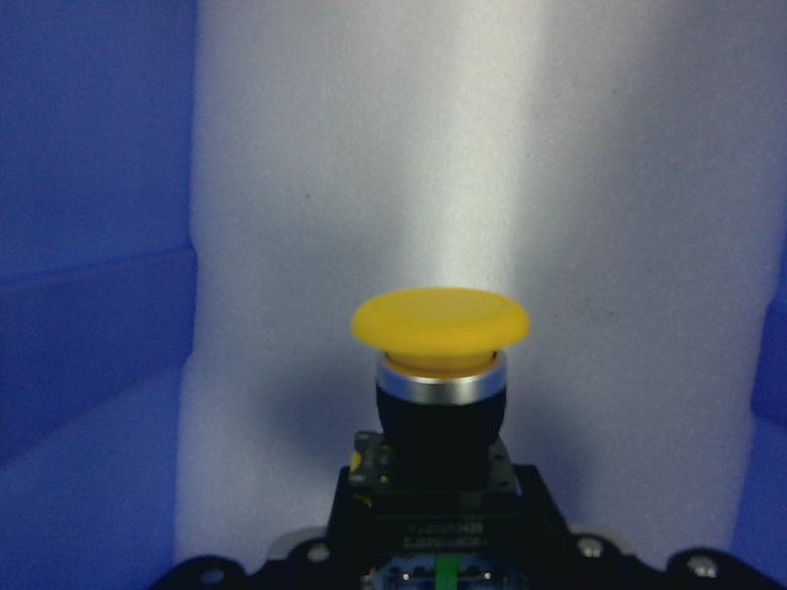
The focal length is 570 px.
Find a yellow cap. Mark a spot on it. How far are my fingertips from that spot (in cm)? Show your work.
Where the fingertips would meet: at (438, 500), depth: about 16.0 cm
Yellow cap: at (444, 328), depth: about 13.5 cm
Ahead = object depth - fingertip depth = 13.5 - 16.0 = -2.5 cm
Right of the fingertips: about 0.0 cm
Down from the fingertips: about -5.0 cm
Straight-line distance = sqrt(ahead^2 + right^2 + down^2) = sqrt((-2.5)^2 + 0.0^2 + (-5.0)^2) = 5.6 cm
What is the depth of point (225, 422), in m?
0.20
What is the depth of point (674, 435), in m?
0.19
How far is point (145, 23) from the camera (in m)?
0.15
